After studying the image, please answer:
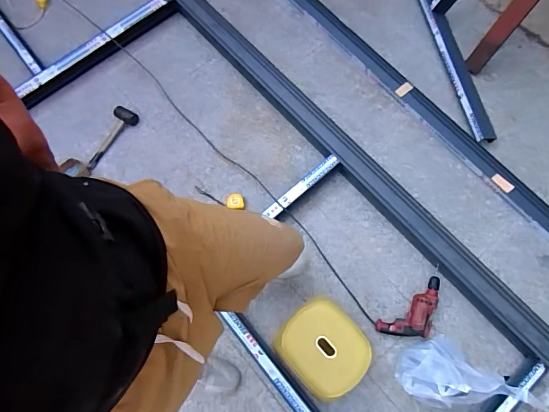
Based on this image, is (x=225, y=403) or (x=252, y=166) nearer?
(x=225, y=403)

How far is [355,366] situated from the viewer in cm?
111.1

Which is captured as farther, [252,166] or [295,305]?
[252,166]

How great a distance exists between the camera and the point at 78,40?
1.998 meters

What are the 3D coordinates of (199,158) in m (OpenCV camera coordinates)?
(-0.327, -0.206, 1.672)

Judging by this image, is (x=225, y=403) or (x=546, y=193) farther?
(x=546, y=193)

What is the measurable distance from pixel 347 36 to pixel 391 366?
57.20 inches

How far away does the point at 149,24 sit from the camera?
6.171 feet

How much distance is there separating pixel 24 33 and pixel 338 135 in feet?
5.680

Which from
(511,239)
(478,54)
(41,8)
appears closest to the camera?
(511,239)

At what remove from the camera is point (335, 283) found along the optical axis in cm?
143.2

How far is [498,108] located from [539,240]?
604 mm

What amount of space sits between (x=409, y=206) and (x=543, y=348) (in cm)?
66.7

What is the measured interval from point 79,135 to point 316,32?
120.7 centimetres

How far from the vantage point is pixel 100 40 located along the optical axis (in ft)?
6.056

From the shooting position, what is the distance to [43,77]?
1.838m

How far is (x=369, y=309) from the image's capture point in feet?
4.612

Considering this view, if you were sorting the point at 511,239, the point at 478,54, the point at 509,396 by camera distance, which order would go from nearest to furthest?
the point at 509,396
the point at 511,239
the point at 478,54

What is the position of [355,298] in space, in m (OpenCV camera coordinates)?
(0.310, 0.350, 1.406)

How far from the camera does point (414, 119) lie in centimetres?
162.1

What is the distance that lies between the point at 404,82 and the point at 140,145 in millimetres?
1219

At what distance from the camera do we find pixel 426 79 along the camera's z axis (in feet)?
5.541

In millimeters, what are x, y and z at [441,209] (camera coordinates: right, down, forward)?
(697, 13, 1515)
